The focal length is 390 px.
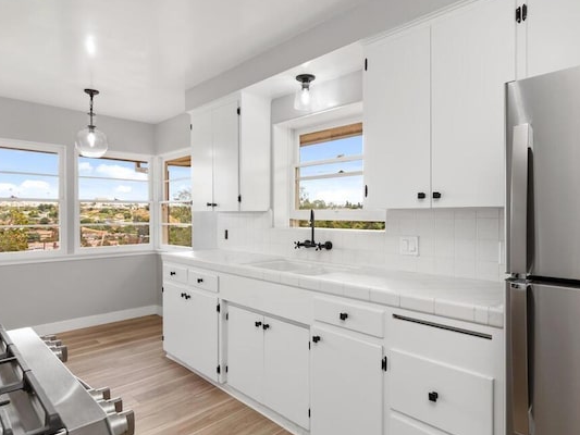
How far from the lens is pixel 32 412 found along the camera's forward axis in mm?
666

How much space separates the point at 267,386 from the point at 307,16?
2317 mm

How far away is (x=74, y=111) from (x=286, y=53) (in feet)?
9.93

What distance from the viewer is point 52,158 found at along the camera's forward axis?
4.44 metres

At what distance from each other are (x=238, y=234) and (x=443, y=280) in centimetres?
209

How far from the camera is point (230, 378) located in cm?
276

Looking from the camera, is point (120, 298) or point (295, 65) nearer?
point (295, 65)

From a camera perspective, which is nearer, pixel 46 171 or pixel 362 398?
pixel 362 398

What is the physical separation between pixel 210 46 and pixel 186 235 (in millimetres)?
2521

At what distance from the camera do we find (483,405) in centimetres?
145

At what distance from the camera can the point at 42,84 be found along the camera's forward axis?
12.1 feet

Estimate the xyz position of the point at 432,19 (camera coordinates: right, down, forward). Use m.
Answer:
(0.72, -0.99, 1.97)

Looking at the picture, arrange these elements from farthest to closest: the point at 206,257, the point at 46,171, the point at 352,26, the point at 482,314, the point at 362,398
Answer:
the point at 46,171
the point at 206,257
the point at 352,26
the point at 362,398
the point at 482,314

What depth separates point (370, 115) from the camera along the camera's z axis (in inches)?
88.0

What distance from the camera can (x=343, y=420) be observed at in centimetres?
197

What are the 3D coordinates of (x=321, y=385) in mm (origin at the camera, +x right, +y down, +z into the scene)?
(171, 906, 2075)

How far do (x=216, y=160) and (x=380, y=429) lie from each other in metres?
2.53

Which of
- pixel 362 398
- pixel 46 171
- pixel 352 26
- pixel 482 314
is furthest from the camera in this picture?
pixel 46 171

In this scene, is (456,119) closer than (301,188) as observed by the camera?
Yes

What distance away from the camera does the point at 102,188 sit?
480 cm

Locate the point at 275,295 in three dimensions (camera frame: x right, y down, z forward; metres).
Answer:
(-0.08, 0.47, 2.36)

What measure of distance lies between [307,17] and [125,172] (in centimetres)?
345

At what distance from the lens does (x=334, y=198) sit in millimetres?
3053
